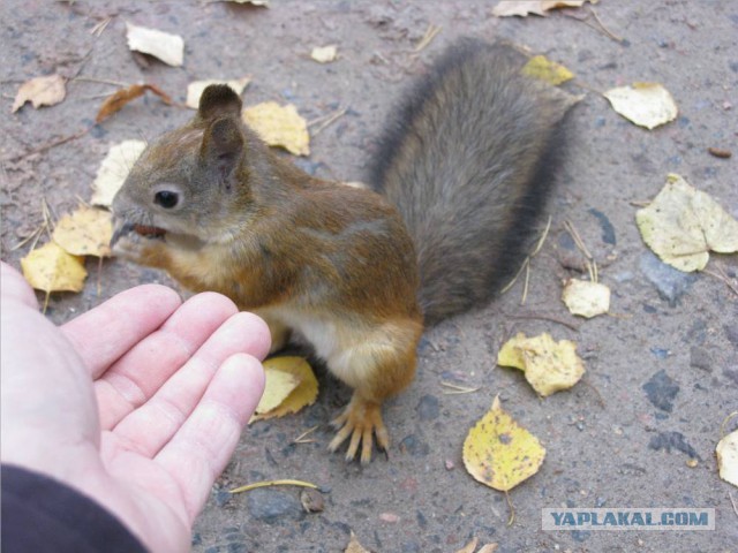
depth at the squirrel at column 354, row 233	26 inches
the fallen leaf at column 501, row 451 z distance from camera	27 inches
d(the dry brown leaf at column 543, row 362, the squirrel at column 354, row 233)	6 inches
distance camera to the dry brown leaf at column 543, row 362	28 inches
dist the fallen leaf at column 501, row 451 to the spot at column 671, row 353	5 inches
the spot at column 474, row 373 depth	28 inches
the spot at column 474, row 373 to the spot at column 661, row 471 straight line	5 inches
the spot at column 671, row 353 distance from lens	29 inches
